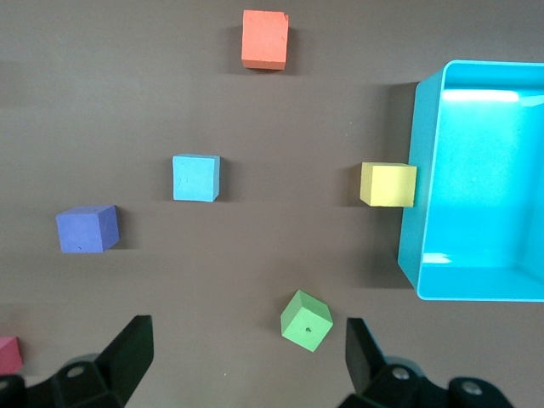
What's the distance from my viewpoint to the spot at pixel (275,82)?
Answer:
~50.2 centimetres
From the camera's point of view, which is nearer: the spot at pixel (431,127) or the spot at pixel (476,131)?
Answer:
the spot at pixel (431,127)
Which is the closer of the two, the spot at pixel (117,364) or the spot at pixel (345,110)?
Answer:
the spot at pixel (117,364)
